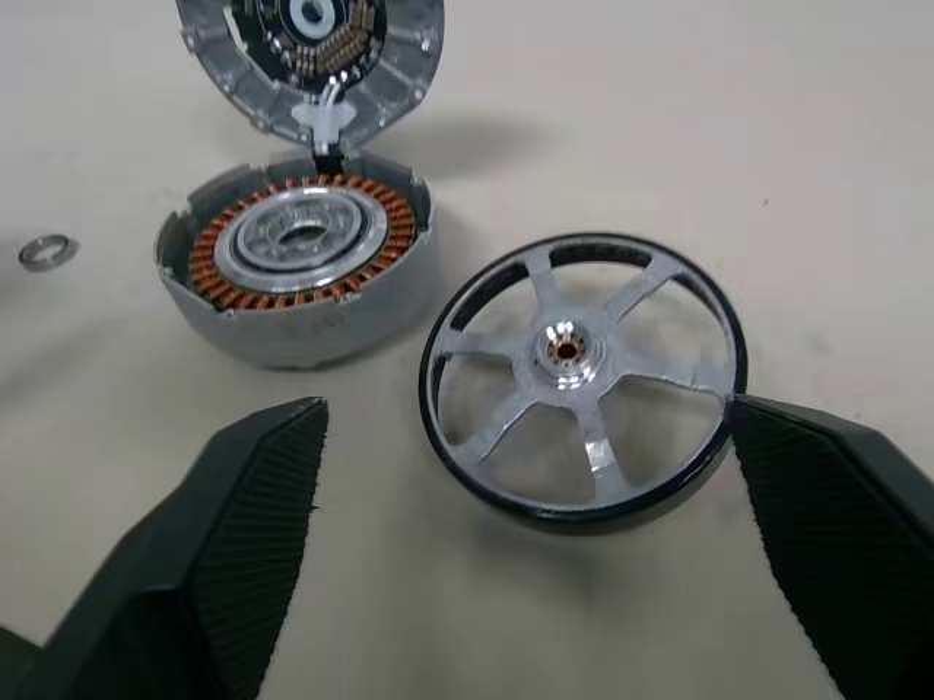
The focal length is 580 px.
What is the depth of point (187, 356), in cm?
19.8
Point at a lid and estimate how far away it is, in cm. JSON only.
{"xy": [323, 73], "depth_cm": 21.3}
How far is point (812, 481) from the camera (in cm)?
7.7
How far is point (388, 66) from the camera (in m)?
0.206
